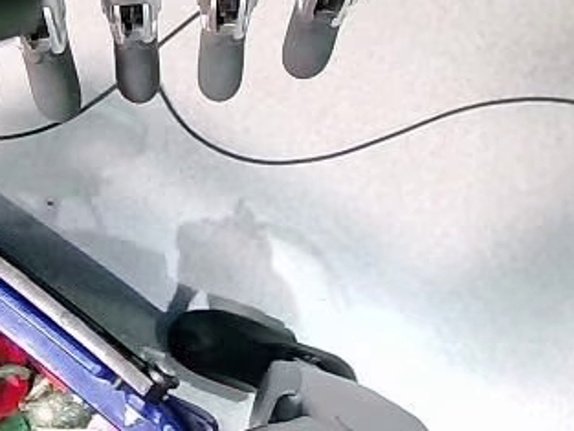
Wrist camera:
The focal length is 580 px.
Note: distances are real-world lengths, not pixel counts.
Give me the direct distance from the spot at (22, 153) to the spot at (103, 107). approx 0.108 meters
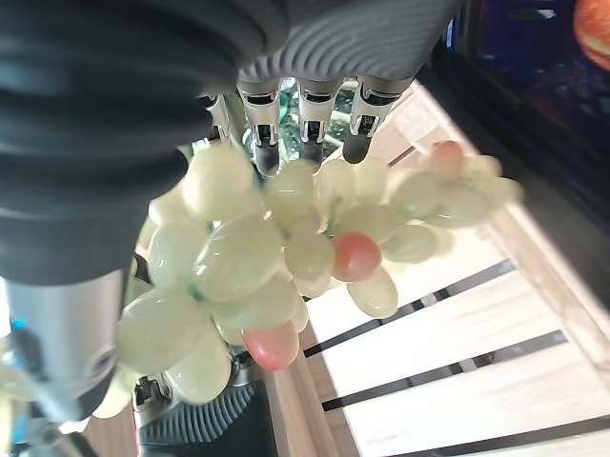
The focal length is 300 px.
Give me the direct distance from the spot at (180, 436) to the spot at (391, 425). approx 0.368 meters
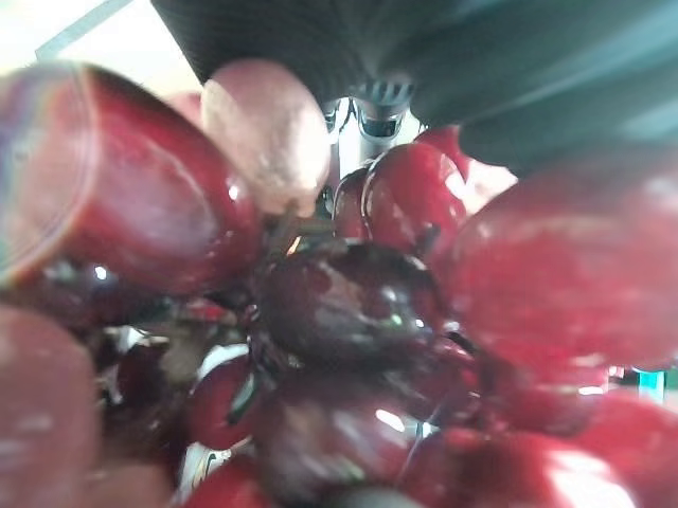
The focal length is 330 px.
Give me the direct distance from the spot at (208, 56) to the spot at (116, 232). approx 0.037 meters
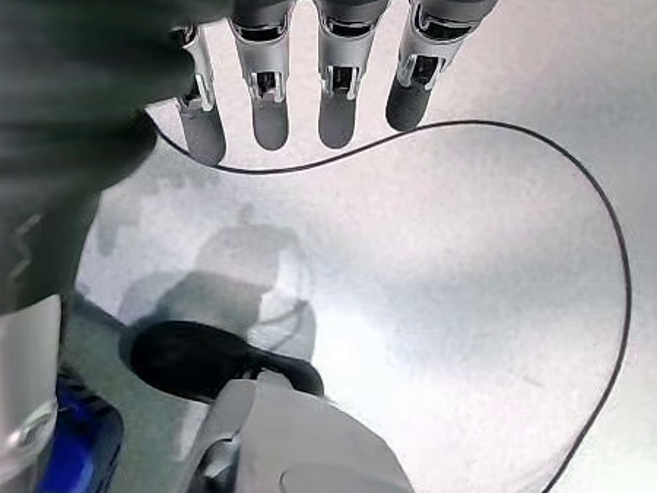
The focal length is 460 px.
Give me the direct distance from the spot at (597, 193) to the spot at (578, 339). approx 0.178 meters
